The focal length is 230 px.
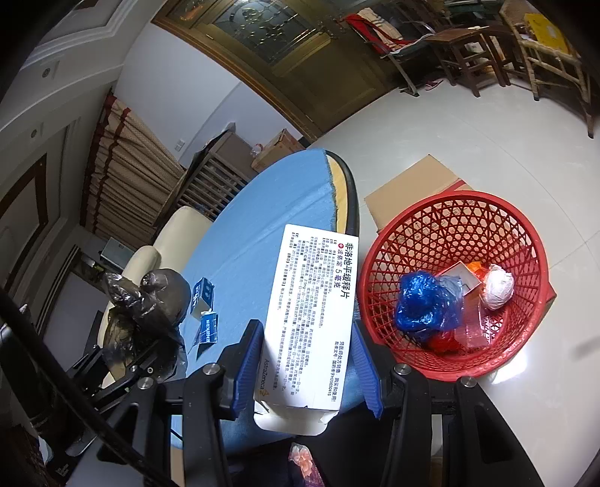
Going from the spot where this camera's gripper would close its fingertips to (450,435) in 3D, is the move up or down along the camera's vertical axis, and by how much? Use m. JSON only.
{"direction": "down", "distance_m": 0.022}

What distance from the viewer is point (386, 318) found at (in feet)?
0.925

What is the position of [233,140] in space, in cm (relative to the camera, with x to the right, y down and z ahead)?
(-76.6, -134.8, 219.4)

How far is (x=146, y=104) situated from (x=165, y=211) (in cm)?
148.9

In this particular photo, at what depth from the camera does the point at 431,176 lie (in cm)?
46.1

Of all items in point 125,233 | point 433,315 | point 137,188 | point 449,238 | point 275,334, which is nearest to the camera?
point 275,334

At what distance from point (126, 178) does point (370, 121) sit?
3.288 meters

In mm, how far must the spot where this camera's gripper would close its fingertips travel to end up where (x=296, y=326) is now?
21

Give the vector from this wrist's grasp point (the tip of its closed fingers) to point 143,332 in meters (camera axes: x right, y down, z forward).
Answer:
(-0.141, 0.023, 0.031)

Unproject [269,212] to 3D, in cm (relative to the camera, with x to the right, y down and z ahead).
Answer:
(-8.2, -12.3, 54.9)

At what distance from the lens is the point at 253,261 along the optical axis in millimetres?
477

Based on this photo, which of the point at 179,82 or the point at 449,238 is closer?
the point at 449,238

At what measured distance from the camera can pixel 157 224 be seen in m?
2.450

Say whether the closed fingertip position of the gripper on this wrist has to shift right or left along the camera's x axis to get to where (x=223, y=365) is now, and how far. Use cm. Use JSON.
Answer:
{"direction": "left", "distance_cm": 3.2}

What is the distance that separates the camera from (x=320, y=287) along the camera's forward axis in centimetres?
11.8

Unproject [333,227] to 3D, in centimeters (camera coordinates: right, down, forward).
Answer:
(4.5, -5.2, 33.6)

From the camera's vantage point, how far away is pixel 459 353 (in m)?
0.256

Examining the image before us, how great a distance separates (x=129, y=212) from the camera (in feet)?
9.563

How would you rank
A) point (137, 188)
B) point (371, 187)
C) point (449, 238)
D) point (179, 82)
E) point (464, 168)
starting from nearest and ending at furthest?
point (449, 238) → point (464, 168) → point (371, 187) → point (179, 82) → point (137, 188)

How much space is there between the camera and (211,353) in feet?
1.359

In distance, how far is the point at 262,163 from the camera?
7.254 ft

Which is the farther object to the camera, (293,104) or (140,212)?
(140,212)

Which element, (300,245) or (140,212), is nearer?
(300,245)

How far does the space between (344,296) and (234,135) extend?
8.884 ft

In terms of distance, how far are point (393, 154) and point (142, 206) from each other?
3.454 meters

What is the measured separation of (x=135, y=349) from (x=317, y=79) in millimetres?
2685

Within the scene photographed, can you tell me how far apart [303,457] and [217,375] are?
0.256 meters
